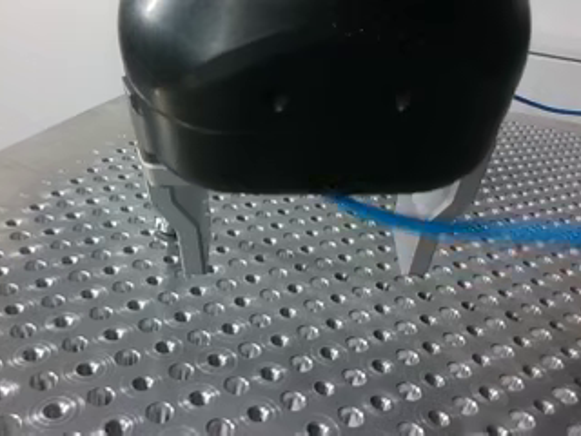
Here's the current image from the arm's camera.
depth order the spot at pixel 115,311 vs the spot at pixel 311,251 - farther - the spot at pixel 311,251
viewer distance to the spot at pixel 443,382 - 211 mm
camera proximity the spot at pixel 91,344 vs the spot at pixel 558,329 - the spot at pixel 91,344
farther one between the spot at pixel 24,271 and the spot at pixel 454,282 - the spot at pixel 454,282
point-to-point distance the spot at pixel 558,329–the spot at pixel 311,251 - 121 mm
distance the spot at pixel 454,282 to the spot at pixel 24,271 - 202 mm
